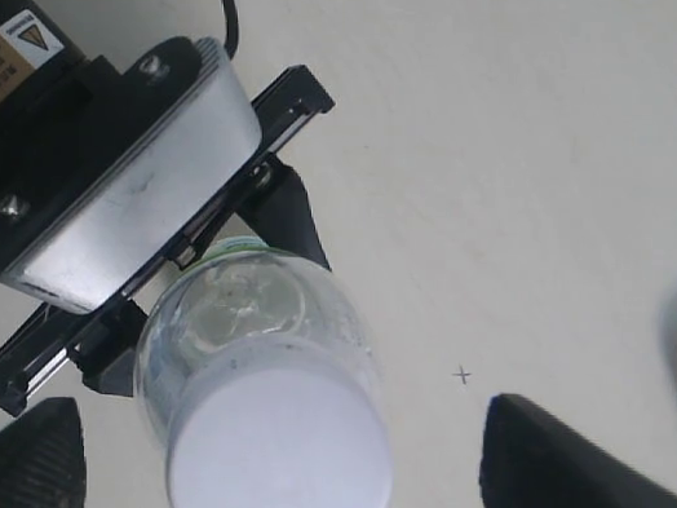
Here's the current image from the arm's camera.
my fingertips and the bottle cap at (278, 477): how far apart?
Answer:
0.9 centimeters
